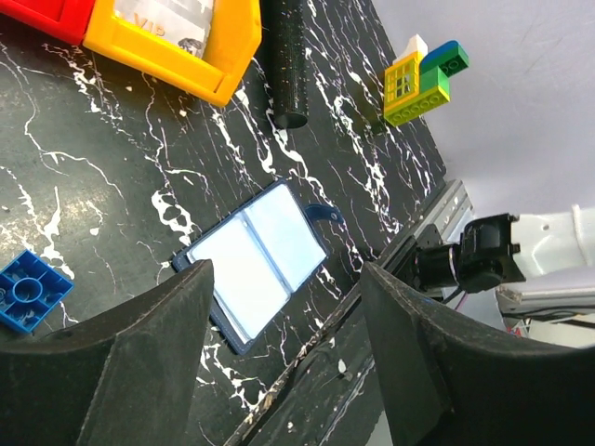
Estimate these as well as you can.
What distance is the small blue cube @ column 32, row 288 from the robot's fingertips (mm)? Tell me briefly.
The distance separating the small blue cube @ column 32, row 288 from the fingertips is 149 mm.
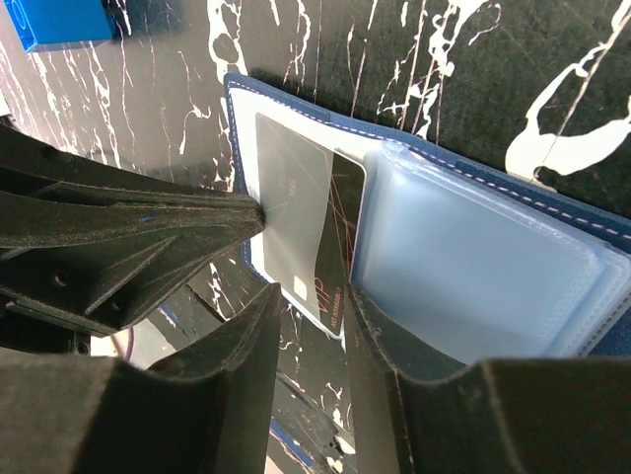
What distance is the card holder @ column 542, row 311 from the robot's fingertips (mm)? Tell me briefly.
The distance separating the card holder @ column 542, row 311 from the fingertips is 79 mm.
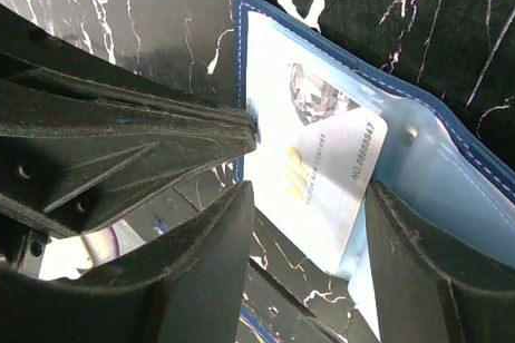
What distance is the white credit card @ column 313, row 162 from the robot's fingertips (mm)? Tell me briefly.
The distance separating the white credit card @ column 313, row 162 from the fingertips is 13 mm.
